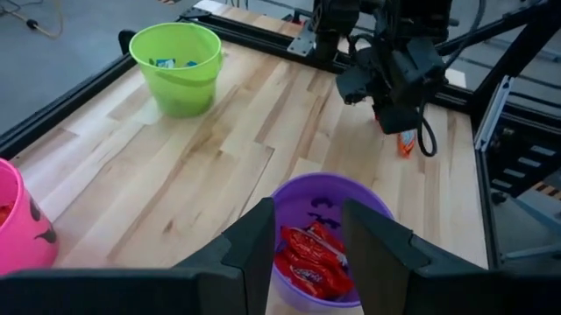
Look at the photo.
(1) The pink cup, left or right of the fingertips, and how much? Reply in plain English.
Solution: Estimate: 10.8 inches to the left.
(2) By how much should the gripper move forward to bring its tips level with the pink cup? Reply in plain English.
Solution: The pink cup is 5.9 inches ahead.
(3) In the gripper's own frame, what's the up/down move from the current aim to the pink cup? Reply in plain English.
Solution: I'd say 4.6 inches down.
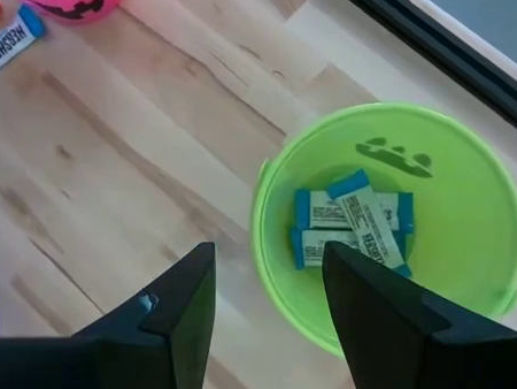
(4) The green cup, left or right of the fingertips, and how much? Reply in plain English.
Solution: Estimate: 4.3 inches to the right.
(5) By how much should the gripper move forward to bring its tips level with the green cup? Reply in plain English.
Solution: The green cup is 5.8 inches ahead.
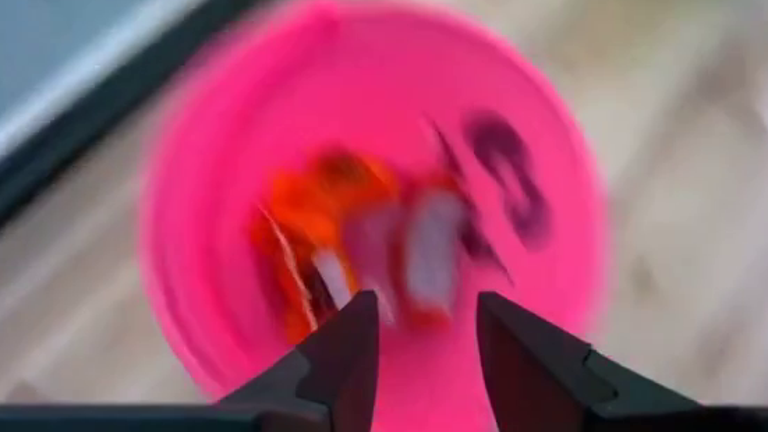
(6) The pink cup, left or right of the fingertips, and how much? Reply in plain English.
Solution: Estimate: 0.9 inches to the left.
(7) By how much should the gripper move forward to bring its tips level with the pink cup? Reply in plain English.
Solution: The pink cup is 3.4 inches ahead.
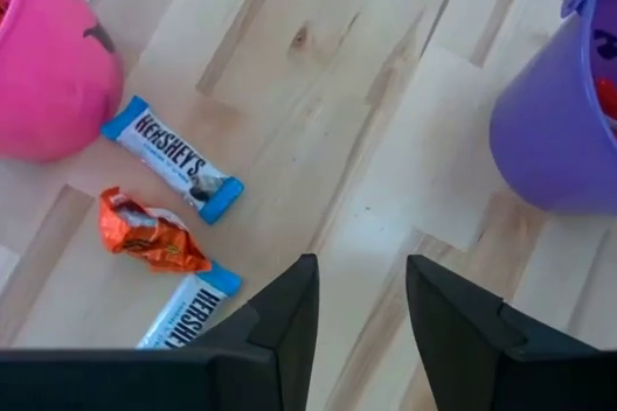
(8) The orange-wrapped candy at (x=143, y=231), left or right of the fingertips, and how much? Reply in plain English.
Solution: Estimate: 4.7 inches to the left.
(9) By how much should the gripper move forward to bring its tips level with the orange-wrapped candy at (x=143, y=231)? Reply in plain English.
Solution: The orange-wrapped candy at (x=143, y=231) is 4.2 inches ahead.
